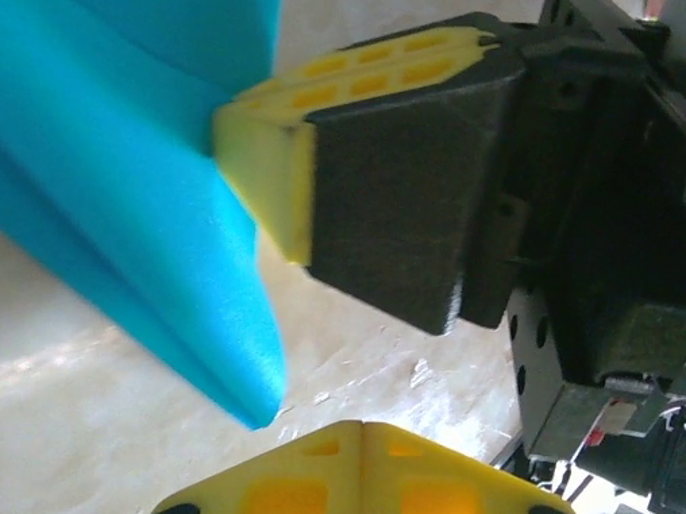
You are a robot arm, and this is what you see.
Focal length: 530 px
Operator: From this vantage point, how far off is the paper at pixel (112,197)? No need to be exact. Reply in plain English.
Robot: Maybe 11 cm.
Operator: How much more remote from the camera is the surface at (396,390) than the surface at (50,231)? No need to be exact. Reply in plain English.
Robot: Roughly 11 cm.
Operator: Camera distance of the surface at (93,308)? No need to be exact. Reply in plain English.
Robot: I'd estimate 12 cm.
